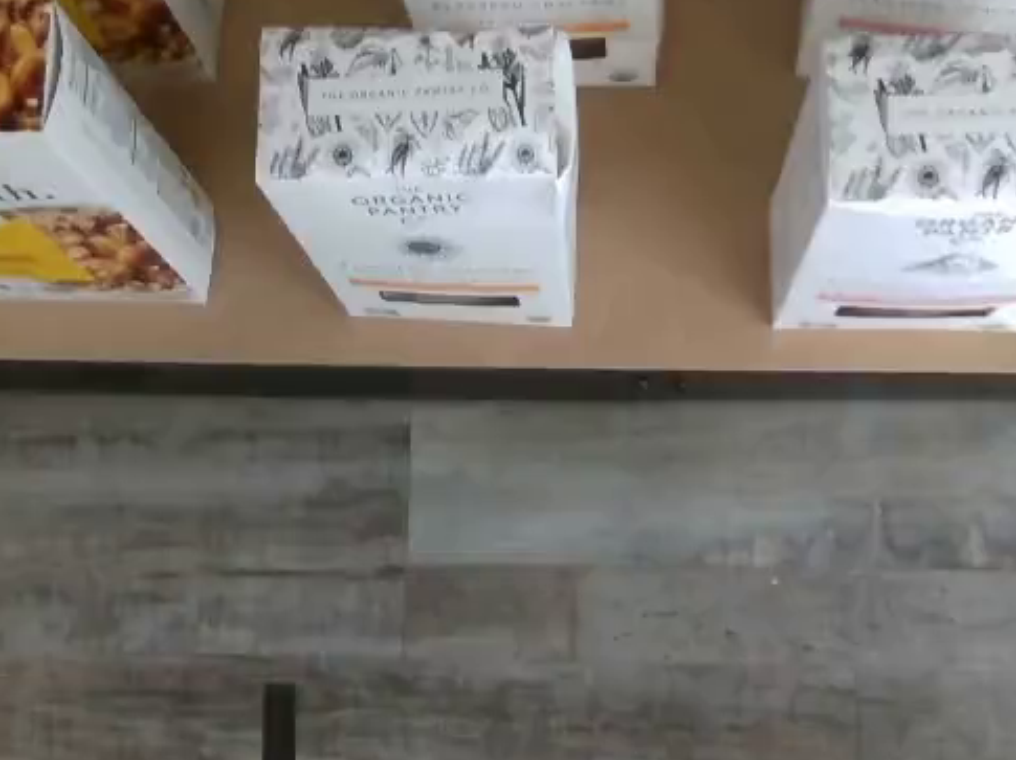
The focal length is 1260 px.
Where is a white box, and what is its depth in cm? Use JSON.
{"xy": [415, 160], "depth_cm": 48.6}
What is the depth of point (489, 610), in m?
0.711
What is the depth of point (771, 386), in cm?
67.6
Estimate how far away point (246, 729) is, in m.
0.718
